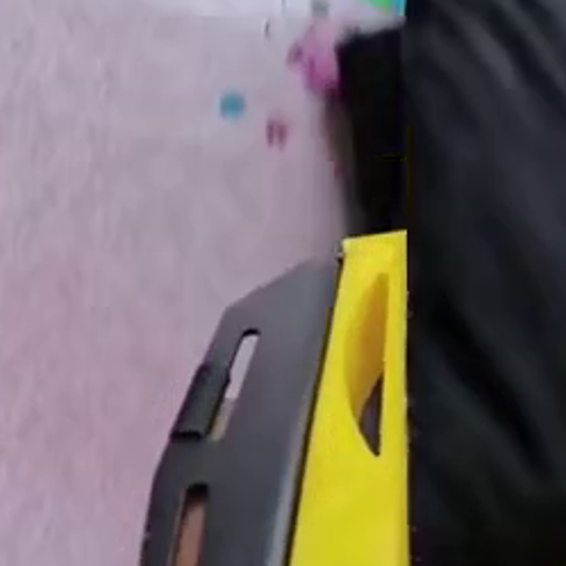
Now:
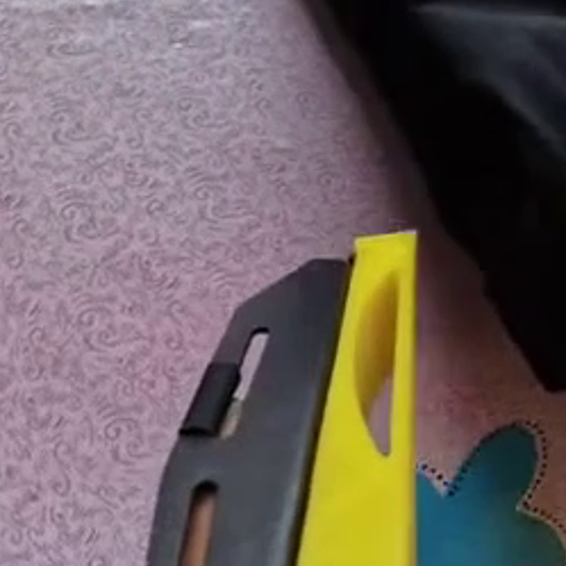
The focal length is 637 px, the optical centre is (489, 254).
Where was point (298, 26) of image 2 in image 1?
[328, 195]
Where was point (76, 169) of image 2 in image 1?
[126, 280]
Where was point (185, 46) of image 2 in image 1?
[236, 199]
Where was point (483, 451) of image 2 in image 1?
out of view
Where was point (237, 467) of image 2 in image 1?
on the gripper
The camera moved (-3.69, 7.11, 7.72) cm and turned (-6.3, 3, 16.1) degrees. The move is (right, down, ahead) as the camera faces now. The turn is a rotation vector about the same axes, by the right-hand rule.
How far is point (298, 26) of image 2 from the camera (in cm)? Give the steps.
In image 1: (328, 195)
Lens distortion: too large to triangulate
Estimated depth ≈ 31.2 cm
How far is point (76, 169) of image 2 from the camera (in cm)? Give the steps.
In image 1: (126, 280)
Lens distortion: too large to triangulate
Estimated depth ≈ 23.3 cm
